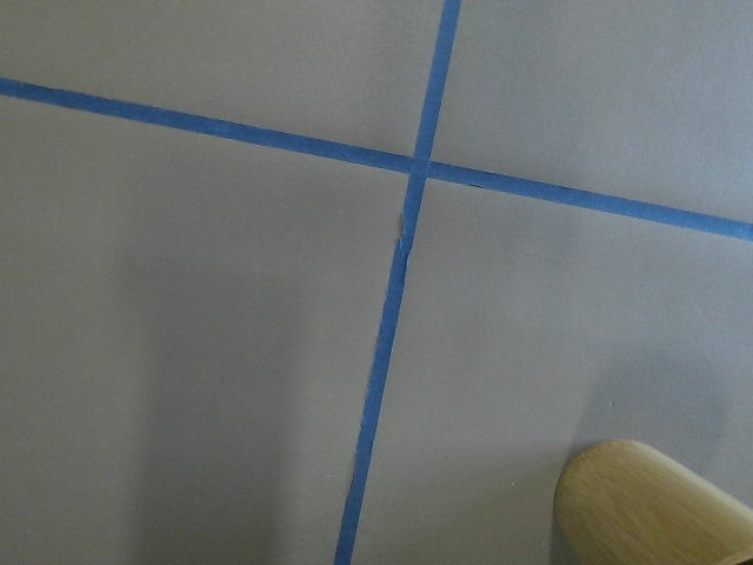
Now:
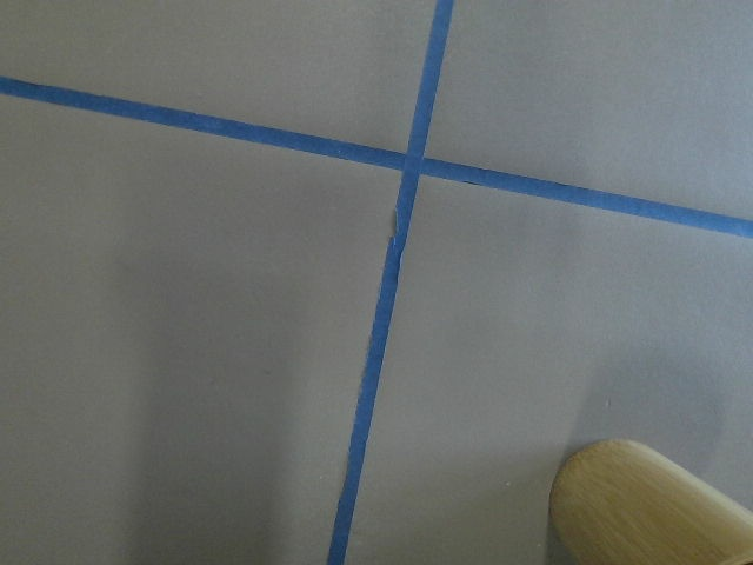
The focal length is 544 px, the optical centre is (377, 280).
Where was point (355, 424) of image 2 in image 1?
[362, 424]
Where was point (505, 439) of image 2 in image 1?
[510, 439]
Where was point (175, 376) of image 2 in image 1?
[184, 376]
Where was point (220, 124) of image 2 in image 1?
[230, 127]
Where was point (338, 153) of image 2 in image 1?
[345, 157]
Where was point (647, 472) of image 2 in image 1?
[651, 471]
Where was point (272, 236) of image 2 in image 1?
[280, 238]
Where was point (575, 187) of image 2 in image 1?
[579, 191]
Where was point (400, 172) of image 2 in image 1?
[407, 175]
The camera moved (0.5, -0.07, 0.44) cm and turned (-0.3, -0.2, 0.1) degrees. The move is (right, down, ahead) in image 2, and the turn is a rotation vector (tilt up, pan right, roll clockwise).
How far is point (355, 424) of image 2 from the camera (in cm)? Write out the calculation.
In image 1: (362, 424)
Lens distortion: small
With the camera's turn undone = (362, 424) rotated by (0.3, 0.2, -0.1) degrees = (364, 421)
Parallax in x = 364 - 355 = 9 px, too small to triangulate
Estimated depth ~ 32.9 cm
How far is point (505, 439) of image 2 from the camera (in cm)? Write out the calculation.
In image 1: (510, 439)
Lens distortion: small
With the camera's turn undone = (510, 439) rotated by (0.3, 0.2, -0.1) degrees = (512, 436)
Parallax in x = 512 - 505 = 7 px, too small to triangulate
Estimated depth ~ 33.1 cm
